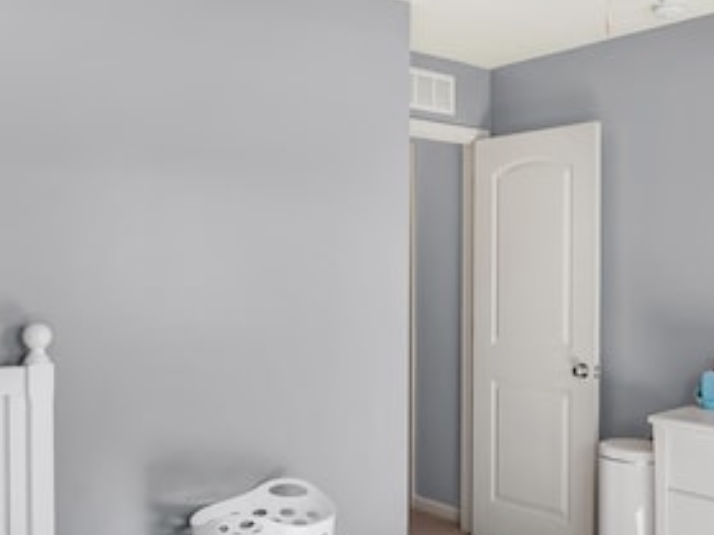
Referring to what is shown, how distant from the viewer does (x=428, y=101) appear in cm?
421

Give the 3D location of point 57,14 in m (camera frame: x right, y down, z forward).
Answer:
(-0.89, -0.76, 2.66)

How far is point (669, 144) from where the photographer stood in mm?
3668

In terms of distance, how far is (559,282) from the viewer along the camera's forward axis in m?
4.01

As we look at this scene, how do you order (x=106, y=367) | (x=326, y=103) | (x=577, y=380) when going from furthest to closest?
(x=577, y=380)
(x=326, y=103)
(x=106, y=367)

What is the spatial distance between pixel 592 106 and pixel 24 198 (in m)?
2.59

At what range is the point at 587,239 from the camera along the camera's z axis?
12.8 ft

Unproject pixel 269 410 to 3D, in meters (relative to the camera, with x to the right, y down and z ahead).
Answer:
(-0.30, 0.52, 3.08)

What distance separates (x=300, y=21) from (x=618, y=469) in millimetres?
2174

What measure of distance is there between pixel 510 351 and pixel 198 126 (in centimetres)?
208

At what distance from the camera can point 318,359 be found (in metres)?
3.21

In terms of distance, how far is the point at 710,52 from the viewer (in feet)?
11.5

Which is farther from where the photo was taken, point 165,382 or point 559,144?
point 559,144

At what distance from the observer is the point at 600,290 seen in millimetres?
3904

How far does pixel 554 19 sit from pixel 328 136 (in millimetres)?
1172

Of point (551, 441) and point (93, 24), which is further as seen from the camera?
point (551, 441)

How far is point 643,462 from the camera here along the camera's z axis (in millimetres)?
3335

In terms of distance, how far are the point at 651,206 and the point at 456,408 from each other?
161 centimetres

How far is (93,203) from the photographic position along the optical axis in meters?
2.71

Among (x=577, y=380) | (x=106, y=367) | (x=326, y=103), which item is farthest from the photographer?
(x=577, y=380)

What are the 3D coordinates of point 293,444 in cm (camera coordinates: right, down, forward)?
(-23, 65, 314)

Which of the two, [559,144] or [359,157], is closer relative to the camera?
[359,157]

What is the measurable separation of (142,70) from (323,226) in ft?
2.79
